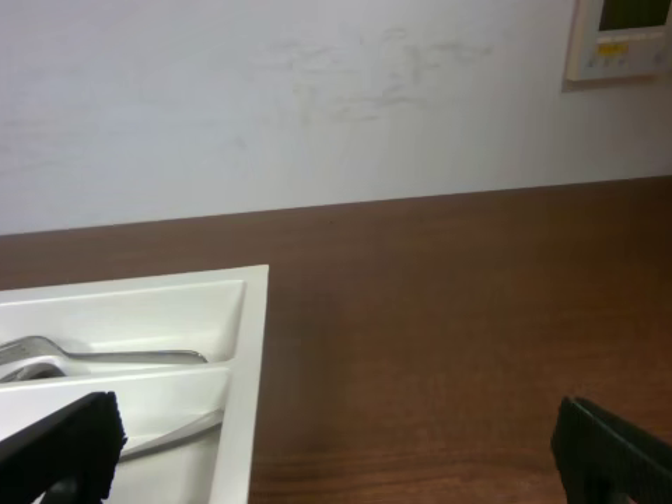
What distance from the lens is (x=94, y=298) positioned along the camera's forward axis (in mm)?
377

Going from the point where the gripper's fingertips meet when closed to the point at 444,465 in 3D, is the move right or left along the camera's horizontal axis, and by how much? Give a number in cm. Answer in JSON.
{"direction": "right", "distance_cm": 6.7}

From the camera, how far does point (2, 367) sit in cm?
37.5

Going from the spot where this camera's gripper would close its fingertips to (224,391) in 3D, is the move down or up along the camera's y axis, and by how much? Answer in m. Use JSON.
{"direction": "down", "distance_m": 0.058}

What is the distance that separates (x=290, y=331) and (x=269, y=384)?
65 millimetres

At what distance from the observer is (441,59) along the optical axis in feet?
1.847

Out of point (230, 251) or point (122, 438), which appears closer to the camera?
point (122, 438)

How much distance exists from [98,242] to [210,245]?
159mm

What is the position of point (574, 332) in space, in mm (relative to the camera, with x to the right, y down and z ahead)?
(198, 67, 376)

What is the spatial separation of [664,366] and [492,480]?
0.571 feet

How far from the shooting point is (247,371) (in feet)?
0.939

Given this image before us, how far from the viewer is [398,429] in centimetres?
30.3

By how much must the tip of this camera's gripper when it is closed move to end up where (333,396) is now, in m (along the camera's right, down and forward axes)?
(-0.001, 0.071, 0.237)

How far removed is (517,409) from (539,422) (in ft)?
0.052

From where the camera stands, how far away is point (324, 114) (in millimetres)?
585

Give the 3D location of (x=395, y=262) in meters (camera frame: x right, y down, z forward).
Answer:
(0.065, 0.011, 0.496)

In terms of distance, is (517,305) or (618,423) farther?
(517,305)

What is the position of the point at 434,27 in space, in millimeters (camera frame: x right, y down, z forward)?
(119, -271, 545)

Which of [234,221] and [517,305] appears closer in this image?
[517,305]

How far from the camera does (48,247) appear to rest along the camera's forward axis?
58.7cm

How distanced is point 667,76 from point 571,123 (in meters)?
0.128

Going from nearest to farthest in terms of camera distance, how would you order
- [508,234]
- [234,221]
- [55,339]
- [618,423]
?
[618,423], [55,339], [508,234], [234,221]

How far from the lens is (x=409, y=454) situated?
0.939ft

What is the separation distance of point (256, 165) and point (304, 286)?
222mm

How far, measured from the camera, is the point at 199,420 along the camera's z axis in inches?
12.17

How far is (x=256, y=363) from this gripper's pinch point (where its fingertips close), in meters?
0.207

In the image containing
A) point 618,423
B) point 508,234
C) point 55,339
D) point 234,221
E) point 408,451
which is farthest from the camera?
point 234,221
